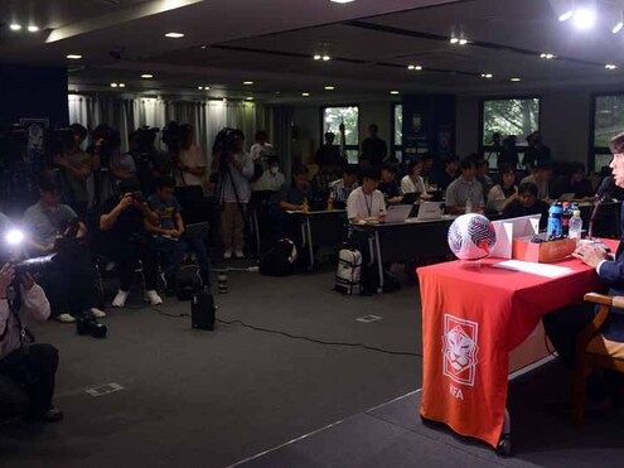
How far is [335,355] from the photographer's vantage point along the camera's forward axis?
4.67 metres

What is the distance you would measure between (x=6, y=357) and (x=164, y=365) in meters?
1.14

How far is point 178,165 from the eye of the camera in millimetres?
8503

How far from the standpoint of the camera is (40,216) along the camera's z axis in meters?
5.84

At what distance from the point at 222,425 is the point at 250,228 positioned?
17.5 ft

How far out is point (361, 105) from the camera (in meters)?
16.7

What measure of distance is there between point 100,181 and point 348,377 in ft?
15.2

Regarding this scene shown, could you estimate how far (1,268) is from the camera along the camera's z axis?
342 centimetres

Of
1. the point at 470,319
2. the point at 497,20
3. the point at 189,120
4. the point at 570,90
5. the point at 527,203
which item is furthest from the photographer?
the point at 189,120

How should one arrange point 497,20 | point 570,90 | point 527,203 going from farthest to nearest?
point 570,90, point 527,203, point 497,20

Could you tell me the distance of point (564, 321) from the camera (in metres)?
3.29

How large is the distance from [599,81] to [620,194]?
272 cm

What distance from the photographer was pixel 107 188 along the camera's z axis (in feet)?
25.7

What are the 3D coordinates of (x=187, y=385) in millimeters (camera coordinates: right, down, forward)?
(-742, 902, 4150)

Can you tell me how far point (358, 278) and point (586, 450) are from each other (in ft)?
12.1

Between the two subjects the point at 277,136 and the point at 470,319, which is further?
the point at 277,136

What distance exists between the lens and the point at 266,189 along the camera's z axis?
8.92 metres

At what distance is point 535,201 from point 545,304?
4143mm

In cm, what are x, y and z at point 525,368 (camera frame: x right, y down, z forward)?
(125, 79, 398)

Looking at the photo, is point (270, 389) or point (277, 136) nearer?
point (270, 389)

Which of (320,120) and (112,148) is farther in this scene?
(320,120)

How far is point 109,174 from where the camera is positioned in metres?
7.80

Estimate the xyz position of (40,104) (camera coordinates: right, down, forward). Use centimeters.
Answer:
(-314, -151, 816)
